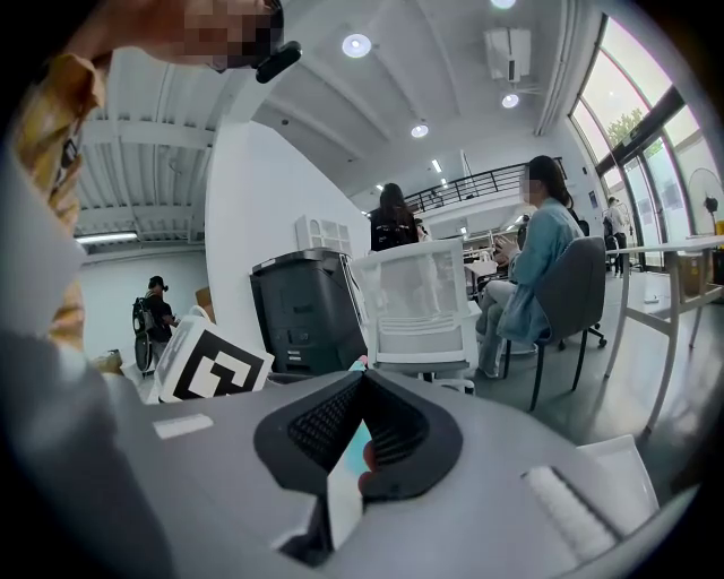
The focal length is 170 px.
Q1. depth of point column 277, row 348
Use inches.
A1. about 39.1 in

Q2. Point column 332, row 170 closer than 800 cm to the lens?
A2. yes

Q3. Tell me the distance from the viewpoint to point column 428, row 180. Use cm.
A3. about 595.4 cm

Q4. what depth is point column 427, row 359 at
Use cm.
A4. about 63.8 cm

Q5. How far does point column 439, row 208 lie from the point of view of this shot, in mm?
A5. about 4774 mm

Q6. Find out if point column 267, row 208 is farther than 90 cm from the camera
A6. yes

